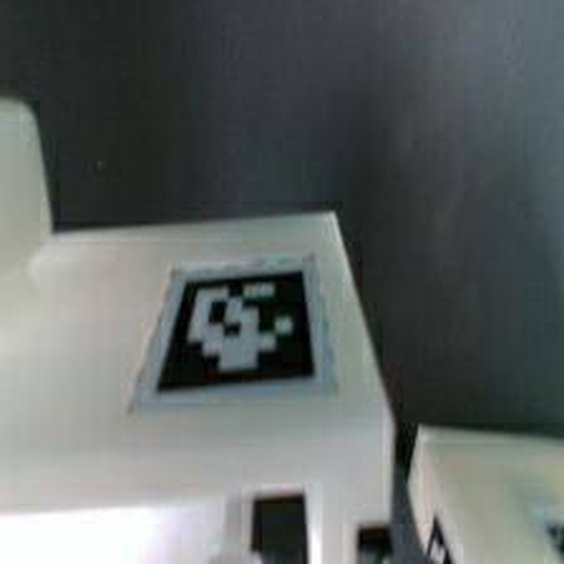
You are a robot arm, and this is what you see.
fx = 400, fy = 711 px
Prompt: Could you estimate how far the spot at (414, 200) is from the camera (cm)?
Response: Maybe 15.3cm.

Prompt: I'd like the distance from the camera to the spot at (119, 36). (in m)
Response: Somewhere near 0.127m.

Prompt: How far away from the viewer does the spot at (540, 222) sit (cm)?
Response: The spot at (540, 222) sits about 16.3cm away.

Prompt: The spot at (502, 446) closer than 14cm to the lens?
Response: nope

